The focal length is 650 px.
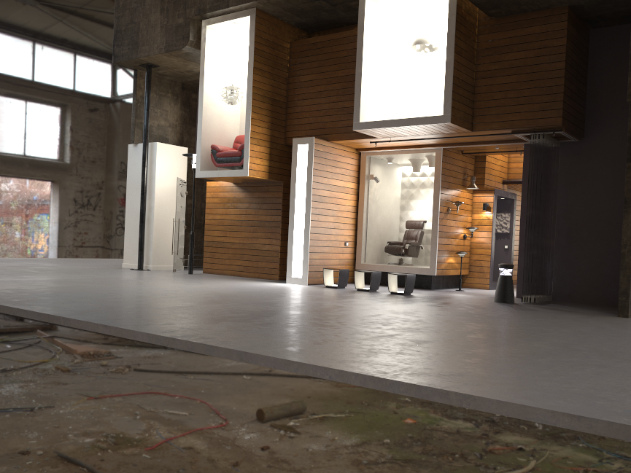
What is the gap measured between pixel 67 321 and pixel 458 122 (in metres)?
7.48

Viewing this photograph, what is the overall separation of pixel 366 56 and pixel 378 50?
461mm

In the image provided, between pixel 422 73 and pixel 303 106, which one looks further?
pixel 303 106

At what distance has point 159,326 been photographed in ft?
21.3

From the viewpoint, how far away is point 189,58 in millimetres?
15289

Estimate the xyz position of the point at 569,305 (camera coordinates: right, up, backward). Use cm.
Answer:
(454, -123, -1155)

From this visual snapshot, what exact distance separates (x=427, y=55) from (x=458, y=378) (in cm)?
1003

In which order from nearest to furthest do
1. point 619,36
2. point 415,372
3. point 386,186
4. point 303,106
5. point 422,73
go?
1. point 415,372
2. point 619,36
3. point 422,73
4. point 303,106
5. point 386,186

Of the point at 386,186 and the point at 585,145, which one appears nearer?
the point at 585,145

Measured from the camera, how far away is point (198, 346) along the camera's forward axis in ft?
18.4

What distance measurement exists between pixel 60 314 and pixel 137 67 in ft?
35.2

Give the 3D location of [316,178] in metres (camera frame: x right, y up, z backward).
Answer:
(0.03, 1.22, -13.55)

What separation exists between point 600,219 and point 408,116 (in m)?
4.29

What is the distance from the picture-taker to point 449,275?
1454 centimetres

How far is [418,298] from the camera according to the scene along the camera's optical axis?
37.5 ft

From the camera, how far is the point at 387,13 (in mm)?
12902

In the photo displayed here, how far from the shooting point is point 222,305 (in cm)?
879

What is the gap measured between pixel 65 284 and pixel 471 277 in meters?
8.84

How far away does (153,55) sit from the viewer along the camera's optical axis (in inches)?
596

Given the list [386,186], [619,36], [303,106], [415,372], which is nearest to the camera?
[415,372]

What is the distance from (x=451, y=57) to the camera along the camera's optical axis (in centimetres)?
1115

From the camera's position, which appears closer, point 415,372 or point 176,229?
point 415,372

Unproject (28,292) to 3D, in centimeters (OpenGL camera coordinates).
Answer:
(-411, -81, -923)
